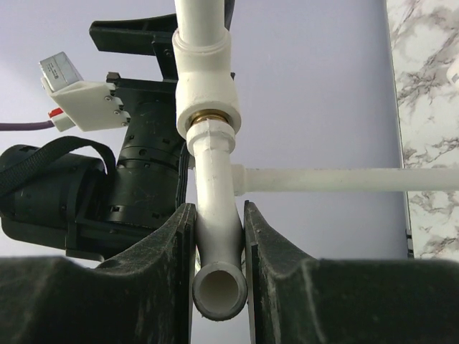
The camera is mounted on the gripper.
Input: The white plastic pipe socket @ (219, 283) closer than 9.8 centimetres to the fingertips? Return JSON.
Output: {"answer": true}
